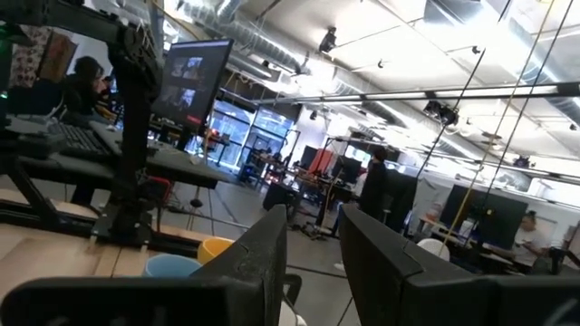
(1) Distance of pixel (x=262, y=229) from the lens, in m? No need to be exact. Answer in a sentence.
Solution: The camera is separated from pixel (x=262, y=229) by 0.08m.
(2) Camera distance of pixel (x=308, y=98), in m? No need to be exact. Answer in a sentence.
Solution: The estimated depth of pixel (x=308, y=98) from the camera is 5.51m.
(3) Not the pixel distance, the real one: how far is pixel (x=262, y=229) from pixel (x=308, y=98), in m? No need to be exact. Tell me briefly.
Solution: Straight-line distance, pixel (x=262, y=229) to pixel (x=308, y=98): 5.59m.
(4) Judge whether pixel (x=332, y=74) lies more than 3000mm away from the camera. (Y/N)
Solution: Y
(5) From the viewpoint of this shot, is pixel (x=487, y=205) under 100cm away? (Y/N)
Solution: N
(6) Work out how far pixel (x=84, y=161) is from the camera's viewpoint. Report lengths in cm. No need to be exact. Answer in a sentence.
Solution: Pixel (x=84, y=161) appears at a camera distance of 98cm.
